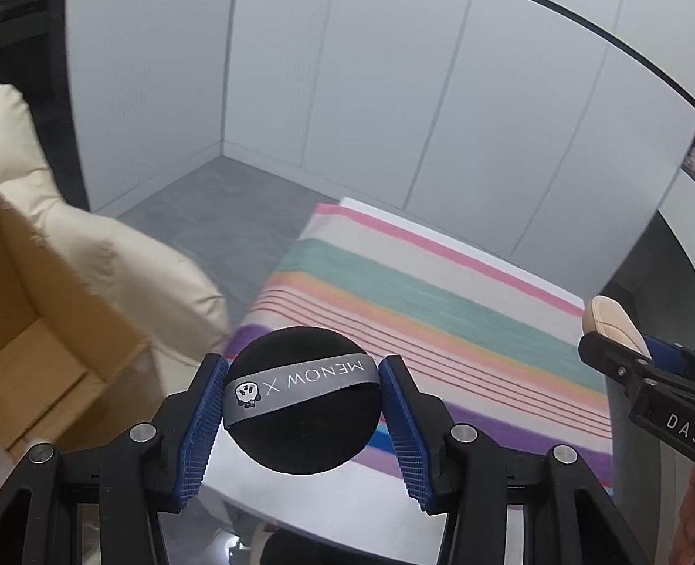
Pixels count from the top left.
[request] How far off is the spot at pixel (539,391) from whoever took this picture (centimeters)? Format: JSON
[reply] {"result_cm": 45}
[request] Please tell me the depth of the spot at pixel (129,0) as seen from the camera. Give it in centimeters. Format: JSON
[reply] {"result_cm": 67}
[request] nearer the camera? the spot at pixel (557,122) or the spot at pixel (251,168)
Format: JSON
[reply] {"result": "spot at pixel (557,122)"}
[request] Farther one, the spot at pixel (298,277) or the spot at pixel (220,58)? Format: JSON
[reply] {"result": "spot at pixel (220,58)"}
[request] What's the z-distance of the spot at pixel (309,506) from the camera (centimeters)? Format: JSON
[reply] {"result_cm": 29}
